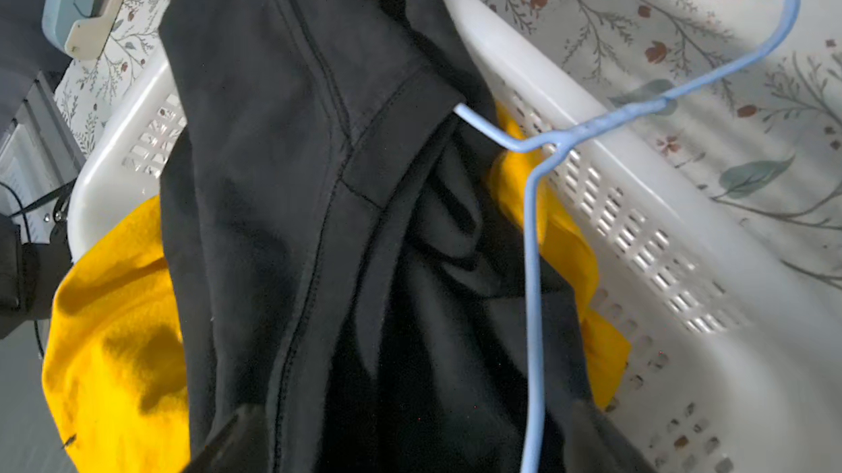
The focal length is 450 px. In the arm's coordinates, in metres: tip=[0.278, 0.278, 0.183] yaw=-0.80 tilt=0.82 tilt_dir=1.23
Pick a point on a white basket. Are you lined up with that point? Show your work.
White basket: at (763, 407)
Spot straight below the gripper: (518, 377)
Error right in the picture ~ 0.077 m
Error up in the picture ~ -0.007 m
Picture right, in the arm's axes = (cos(yaw), sin(yaw)) = (cos(-0.80), sin(-0.80)) = (0.697, -0.717)
Picture up, in the arm's axes = (-sin(yaw), cos(yaw)) = (0.717, 0.697)
Move = error right * picture right + error up * picture up = 0.077 * (0.697, -0.717) + (-0.007) * (0.717, 0.697) = (0.049, -0.060) m
Goal = tip + move = (0.278, 0.278) + (0.049, -0.060) = (0.327, 0.218) m
Length of the move = sqrt(0.049**2 + (-0.060)**2) = 0.077 m
Lined up (within 0.02 m)? 0.077 >= 0.02, so no
